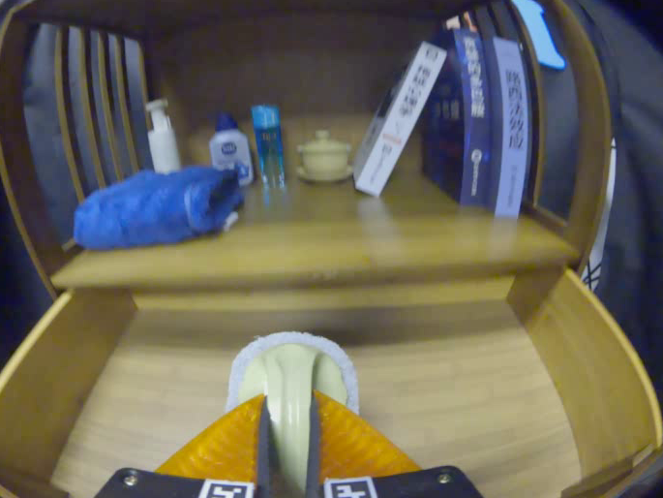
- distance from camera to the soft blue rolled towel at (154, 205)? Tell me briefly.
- The soft blue rolled towel at (154, 205) sits about 10.2 inches away.
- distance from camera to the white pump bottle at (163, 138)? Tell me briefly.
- The white pump bottle at (163, 138) sits about 15.9 inches away.
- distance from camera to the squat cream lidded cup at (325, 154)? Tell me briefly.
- The squat cream lidded cup at (325, 154) sits about 16.8 inches away.
